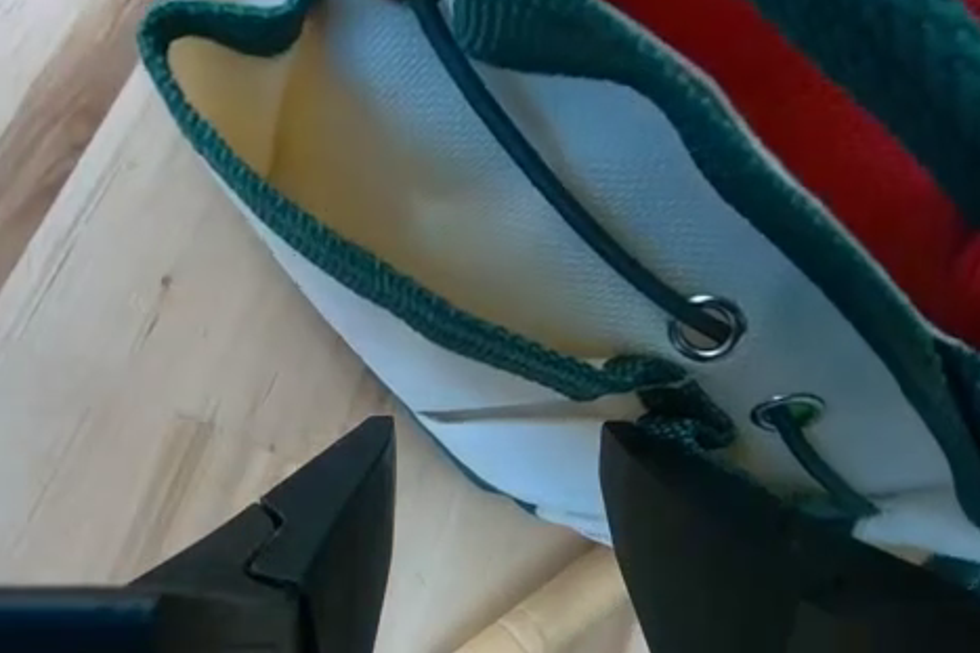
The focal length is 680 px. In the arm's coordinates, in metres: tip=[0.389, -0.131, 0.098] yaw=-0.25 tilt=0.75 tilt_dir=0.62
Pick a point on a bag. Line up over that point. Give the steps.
Bag: at (525, 211)
Going straight down, the gripper lands at: (306, 461)
Error right in the image: about -0.012 m (measured in the arm's xy plane; from this camera angle, the point appears right of the landing spot)
Error up in the image: about 0.030 m
Image right, in the arm's axes = (cos(yaw), sin(yaw)) = (cos(-0.25), sin(-0.25)) = (0.969, -0.247)
Image up, in the arm's axes = (-sin(yaw), cos(yaw)) = (0.247, 0.969)
Move = error right * image right + error up * image up = -0.012 * (0.969, -0.247) + 0.030 * (0.247, 0.969) = (-0.004, 0.032) m
Goal = tip + move = (0.389, -0.131) + (-0.004, 0.032) = (0.385, -0.099) m
Distance to move = sqrt((-0.004)^2 + 0.032^2) = 0.032 m
Lined up to begin with (within 0.02 m)? 0.032 >= 0.02, so no
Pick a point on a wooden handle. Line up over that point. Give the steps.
Wooden handle: at (582, 595)
Going straight down, the gripper lands at: (306, 461)
Error right in the image: about 0.088 m
Error up in the image: about -0.042 m
Image right, in the arm's axes = (cos(yaw), sin(yaw)) = (cos(-0.25), sin(-0.25)) = (0.969, -0.247)
Image up, in the arm's axes = (-sin(yaw), cos(yaw)) = (0.247, 0.969)
Move = error right * image right + error up * image up = 0.088 * (0.969, -0.247) + (-0.042) * (0.247, 0.969) = (0.075, -0.062) m
Goal = tip + move = (0.389, -0.131) + (0.075, -0.062) = (0.464, -0.193) m
Distance to move = sqrt(0.075^2 + (-0.062)^2) = 0.097 m
Lined up to begin with (within 0.02 m)? 0.097 >= 0.02, so no
